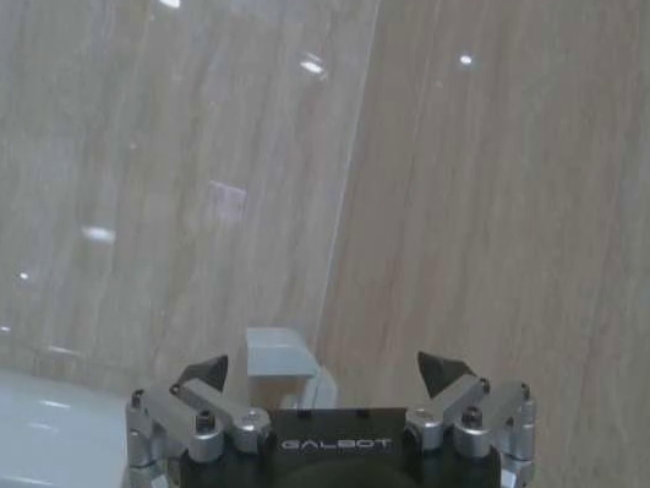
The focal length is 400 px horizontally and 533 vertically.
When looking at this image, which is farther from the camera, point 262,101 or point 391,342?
point 262,101

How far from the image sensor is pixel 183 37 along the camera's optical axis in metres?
0.670

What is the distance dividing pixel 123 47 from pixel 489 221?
60.0 centimetres

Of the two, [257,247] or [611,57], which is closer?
[611,57]

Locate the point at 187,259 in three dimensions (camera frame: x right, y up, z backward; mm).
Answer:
(-241, -19, -677)

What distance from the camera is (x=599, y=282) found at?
27.5 cm

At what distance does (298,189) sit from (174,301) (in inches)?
10.49

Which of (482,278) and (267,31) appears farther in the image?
(267,31)

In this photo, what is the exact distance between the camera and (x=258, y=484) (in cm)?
11.6

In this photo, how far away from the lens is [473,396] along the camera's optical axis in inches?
6.02

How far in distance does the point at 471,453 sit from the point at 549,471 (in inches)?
7.72

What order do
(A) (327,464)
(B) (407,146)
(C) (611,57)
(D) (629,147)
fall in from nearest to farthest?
(A) (327,464), (D) (629,147), (C) (611,57), (B) (407,146)

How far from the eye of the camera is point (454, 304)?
411 millimetres

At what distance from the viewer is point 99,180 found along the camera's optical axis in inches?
24.85

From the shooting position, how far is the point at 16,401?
0.477m

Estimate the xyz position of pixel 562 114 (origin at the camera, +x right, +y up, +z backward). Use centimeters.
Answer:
(19.4, 8.0, -33.1)

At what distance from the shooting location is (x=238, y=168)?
27.61 inches

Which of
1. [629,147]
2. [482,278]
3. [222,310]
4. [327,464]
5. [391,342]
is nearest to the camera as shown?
[327,464]

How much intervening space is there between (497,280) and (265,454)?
0.966 ft

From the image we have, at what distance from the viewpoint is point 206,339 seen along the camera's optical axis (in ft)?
2.260

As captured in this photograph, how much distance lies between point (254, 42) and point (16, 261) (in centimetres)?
48.0

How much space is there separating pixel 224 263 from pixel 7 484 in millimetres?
384

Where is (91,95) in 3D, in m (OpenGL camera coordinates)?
(-0.383, 0.182, -0.624)
